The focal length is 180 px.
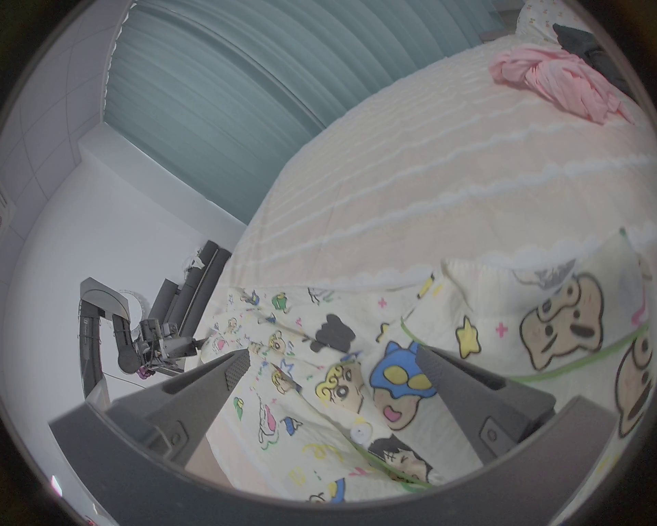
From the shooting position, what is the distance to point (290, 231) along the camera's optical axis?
38.0cm

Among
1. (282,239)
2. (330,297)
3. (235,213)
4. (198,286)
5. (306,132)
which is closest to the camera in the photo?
(330,297)

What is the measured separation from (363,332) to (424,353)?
6.1cm

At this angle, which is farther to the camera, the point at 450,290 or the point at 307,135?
the point at 307,135

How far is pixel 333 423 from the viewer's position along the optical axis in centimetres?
10.6

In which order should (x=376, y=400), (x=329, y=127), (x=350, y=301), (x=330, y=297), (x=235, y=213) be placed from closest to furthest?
(x=376, y=400) → (x=350, y=301) → (x=330, y=297) → (x=329, y=127) → (x=235, y=213)

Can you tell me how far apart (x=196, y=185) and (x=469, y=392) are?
2484 millimetres

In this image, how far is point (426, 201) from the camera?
167 millimetres

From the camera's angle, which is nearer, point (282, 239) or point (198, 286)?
point (282, 239)

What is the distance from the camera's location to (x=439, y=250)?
5.17 inches

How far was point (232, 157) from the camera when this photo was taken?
1.408m

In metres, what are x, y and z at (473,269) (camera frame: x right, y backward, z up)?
(0.104, -0.104, -0.004)

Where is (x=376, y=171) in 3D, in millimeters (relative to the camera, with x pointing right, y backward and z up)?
(81, -268, 152)

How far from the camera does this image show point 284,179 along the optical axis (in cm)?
83.3

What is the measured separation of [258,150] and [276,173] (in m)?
0.272

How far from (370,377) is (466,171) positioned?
210 mm

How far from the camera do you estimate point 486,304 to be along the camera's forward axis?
0.293 feet

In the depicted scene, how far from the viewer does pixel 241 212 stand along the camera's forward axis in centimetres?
203.4

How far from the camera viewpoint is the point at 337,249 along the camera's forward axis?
0.230m

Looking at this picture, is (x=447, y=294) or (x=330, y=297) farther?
(x=330, y=297)

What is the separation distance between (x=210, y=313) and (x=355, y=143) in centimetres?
72.8

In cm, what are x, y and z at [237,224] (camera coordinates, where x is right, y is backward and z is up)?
(-118.2, -213.7, 50.2)

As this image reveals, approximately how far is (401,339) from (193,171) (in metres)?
2.348
